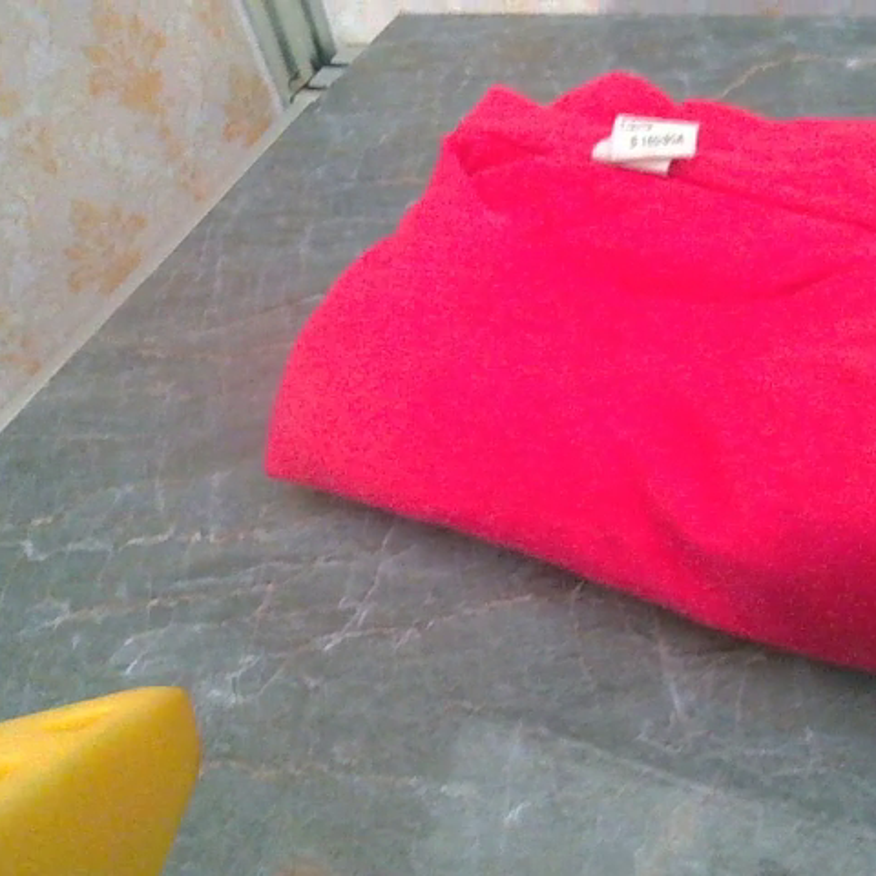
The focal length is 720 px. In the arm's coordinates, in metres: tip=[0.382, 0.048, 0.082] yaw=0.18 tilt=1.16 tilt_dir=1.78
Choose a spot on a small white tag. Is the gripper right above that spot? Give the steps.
Small white tag: pixel (646, 139)
Going straight down, the gripper lands at: (575, 830)
Offset right in the image ≈ 0.029 m
Offset up in the image ≈ 0.163 m
Image right, in the arm's axes = (cos(yaw), sin(yaw)) = (cos(0.18), sin(0.18)) = (0.984, 0.179)
Image up, in the arm's axes = (-sin(yaw), cos(yaw)) = (-0.179, 0.984)
Move = offset right * image right + offset up * image up = 0.029 * (0.984, 0.179) + 0.163 * (-0.179, 0.984) = (-0.001, 0.166) m
New position = tip + move = (0.382, 0.048) + (-0.001, 0.166) = (0.381, 0.214) m
Distance to move = sqrt((-0.001)^2 + 0.166^2) = 0.166 m
Lined up (within 0.02 m)? 0.166 >= 0.02, so no
